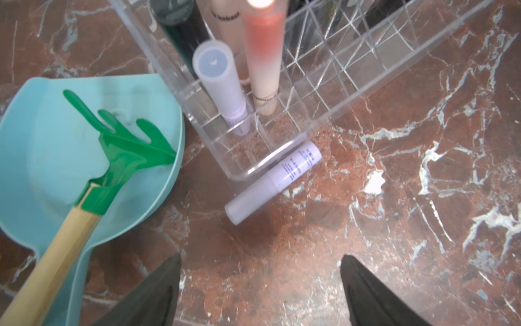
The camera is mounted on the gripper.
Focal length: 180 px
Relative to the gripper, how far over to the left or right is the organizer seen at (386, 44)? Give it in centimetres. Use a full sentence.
The TCP must translate sideways to align with the organizer seen at (386, 44), by 10.9 cm right.
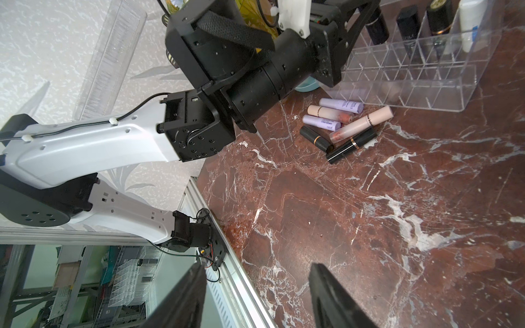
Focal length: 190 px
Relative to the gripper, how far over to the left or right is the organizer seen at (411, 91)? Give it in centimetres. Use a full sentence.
The TCP must translate sideways to align with the organizer seen at (411, 91), by 21.8 cm right.
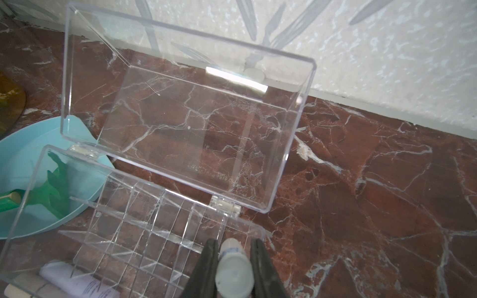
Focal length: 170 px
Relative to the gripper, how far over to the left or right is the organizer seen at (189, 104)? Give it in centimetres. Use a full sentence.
The TCP must translate sideways to align with the organizer seen at (189, 104), by 7.3 cm left.
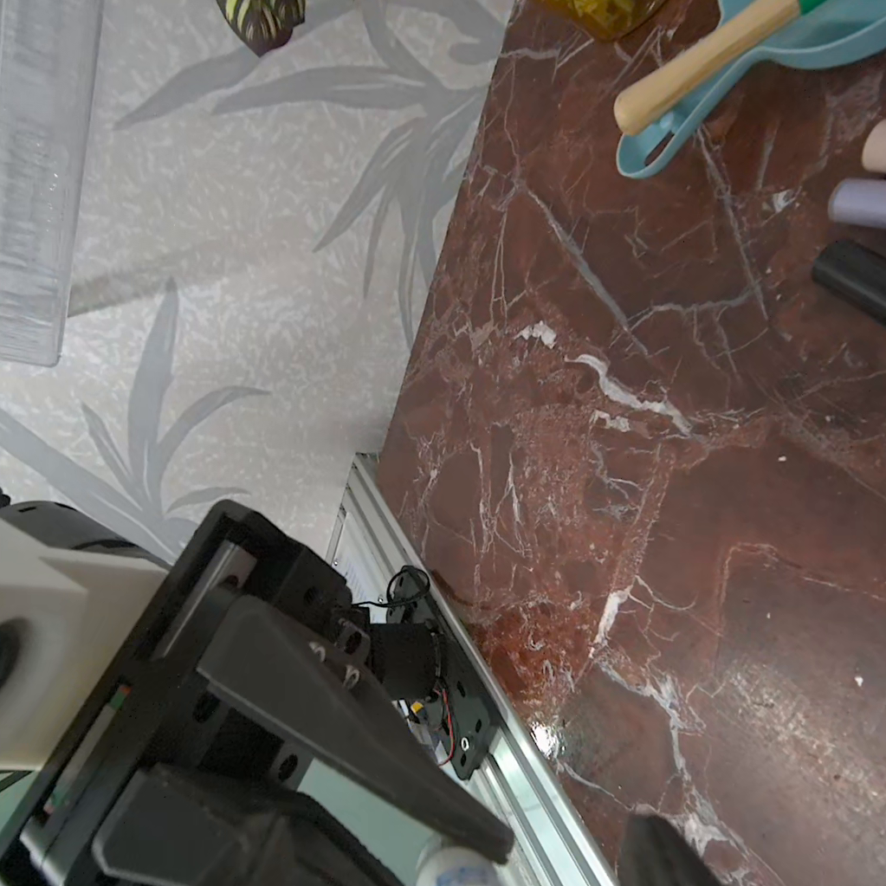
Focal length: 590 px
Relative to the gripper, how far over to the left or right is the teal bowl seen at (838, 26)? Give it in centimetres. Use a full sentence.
The TCP must translate sideways to align with the teal bowl seen at (838, 26), by 18.0 cm right.
